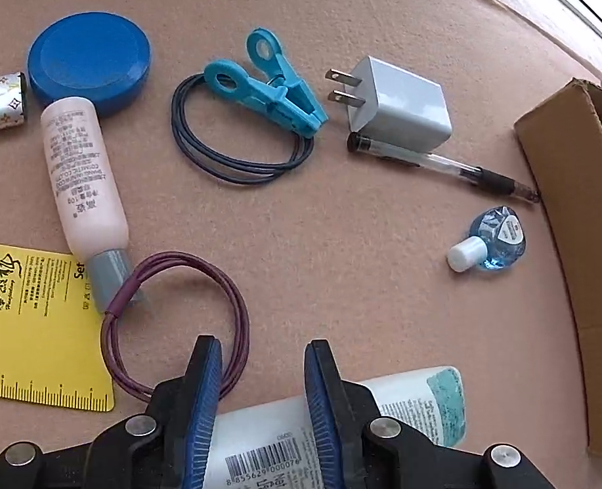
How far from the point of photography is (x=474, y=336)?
18.7cm

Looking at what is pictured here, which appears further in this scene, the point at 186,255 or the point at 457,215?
the point at 457,215

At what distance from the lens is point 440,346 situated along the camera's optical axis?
17.6 centimetres

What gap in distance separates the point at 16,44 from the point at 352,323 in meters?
0.189

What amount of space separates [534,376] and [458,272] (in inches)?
3.49

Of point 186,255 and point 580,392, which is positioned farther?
point 580,392

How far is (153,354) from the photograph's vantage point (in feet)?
0.406

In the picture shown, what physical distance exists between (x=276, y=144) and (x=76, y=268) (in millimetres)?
95

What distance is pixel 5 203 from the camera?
0.372 feet

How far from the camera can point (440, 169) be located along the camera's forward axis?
0.202 metres

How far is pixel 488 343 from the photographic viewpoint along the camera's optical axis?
0.624 ft

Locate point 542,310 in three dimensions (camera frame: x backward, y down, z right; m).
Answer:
(-0.220, 0.041, 0.153)

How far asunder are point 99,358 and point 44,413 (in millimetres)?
27

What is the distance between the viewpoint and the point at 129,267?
0.380ft

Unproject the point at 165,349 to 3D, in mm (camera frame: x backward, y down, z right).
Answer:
(-126, 35, -45)

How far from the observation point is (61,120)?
111mm

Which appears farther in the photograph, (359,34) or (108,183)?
(359,34)
